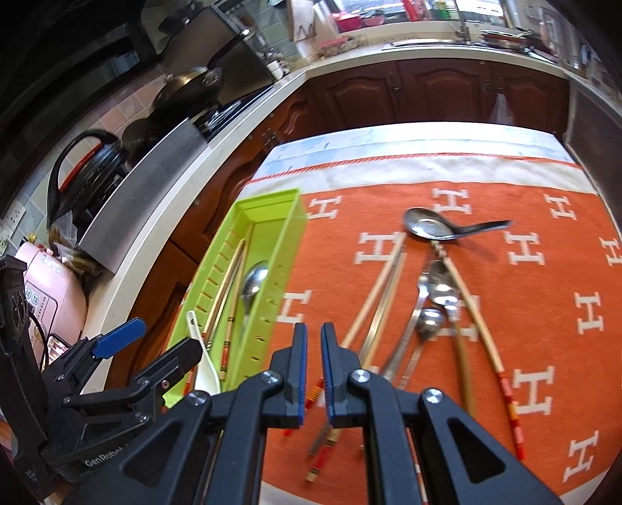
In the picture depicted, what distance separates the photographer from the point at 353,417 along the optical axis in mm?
66

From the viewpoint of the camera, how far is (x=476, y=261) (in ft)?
0.66

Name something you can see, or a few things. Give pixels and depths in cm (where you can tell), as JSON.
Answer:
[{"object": "large spoon", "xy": [428, 227], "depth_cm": 23.6}, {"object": "metal spoon", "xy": [255, 281]}, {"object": "pink appliance", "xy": [51, 299]}, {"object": "green tray", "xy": [290, 237], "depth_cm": 27.6}, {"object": "steel splash guard", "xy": [152, 183], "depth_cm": 35.7}, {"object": "black kettle", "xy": [89, 163]}]

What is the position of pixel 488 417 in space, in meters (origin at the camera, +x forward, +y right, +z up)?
(0.123, 0.143, -0.122)

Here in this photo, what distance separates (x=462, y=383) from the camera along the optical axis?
151 mm

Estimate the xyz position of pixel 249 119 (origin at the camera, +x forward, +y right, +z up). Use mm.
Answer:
(491, -153, 366)

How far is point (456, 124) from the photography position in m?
0.34

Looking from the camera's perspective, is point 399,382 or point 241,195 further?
point 241,195

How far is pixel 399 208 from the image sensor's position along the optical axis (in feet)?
0.90

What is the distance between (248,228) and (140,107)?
2.977 feet

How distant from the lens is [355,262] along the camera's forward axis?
0.849 feet

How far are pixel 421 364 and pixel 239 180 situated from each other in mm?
525

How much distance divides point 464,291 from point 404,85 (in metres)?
0.85

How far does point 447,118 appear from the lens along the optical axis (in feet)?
2.24

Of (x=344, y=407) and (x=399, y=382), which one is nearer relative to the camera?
(x=344, y=407)

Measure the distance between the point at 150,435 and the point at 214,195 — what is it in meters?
0.49

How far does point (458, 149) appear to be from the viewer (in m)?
0.30

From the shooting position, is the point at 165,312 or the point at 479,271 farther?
the point at 165,312
